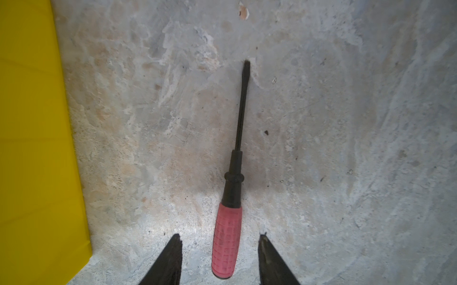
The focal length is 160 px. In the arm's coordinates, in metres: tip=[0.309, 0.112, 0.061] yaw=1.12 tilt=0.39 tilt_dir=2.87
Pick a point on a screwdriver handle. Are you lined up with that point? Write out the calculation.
Screwdriver handle: at (227, 230)
Where the gripper would land: (223, 211)
Gap right in the image ≈ 0.003 m
Gap up in the image ≈ -0.014 m
Image right, in the arm's axes = (cos(yaw), sin(yaw)) = (cos(1.12), sin(1.12)) = (0.436, 0.900)
Image up, in the arm's axes = (-sin(yaw), cos(yaw)) = (-0.900, 0.436)
Move = gap right × image right + gap up × image up = 0.003 × (0.436, 0.900) + (-0.014) × (-0.900, 0.436) = (0.014, -0.003) m
Goal = tip + move = (0.309, 0.112) + (0.014, -0.003) = (0.323, 0.109) m
Length of the move = √(0.014² + (-0.003)²) = 0.014 m
Lined up (within 0.02 m)? 0.014 < 0.02, so yes
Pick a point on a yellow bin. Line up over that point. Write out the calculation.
Yellow bin: at (45, 242)
Where the gripper would land: (223, 211)
Gap right in the image ≈ -0.121 m
Gap up in the image ≈ -0.010 m
Image right, in the arm's axes = (cos(yaw), sin(yaw)) = (cos(1.12), sin(1.12)) = (0.436, 0.900)
Image up, in the arm's axes = (-sin(yaw), cos(yaw)) = (-0.900, 0.436)
Move = gap right × image right + gap up × image up = -0.121 × (0.436, 0.900) + (-0.010) × (-0.900, 0.436) = (-0.044, -0.113) m
Goal = tip + move = (0.309, 0.112) + (-0.044, -0.113) = (0.265, -0.001) m
Length of the move = √((-0.044)² + (-0.113)²) = 0.121 m
Lined up to begin with (within 0.02 m)? 0.121 ≥ 0.02, so no
